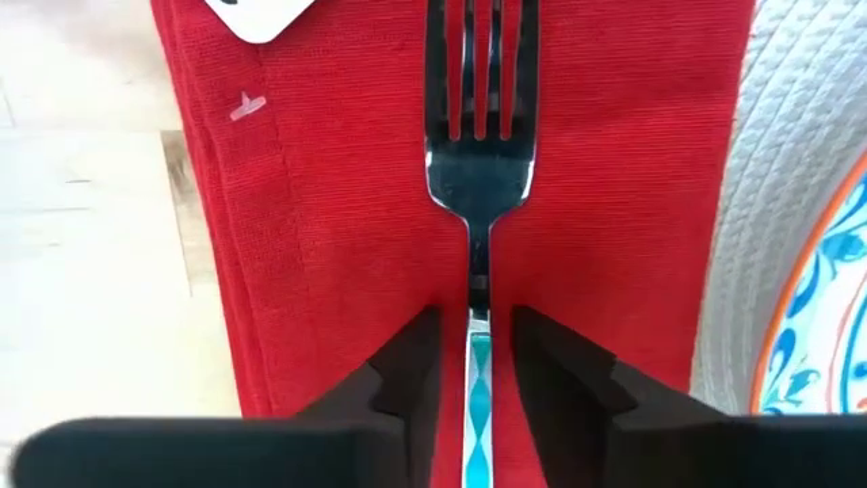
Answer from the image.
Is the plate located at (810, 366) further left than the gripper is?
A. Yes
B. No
B

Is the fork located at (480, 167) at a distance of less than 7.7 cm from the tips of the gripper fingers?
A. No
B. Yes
B

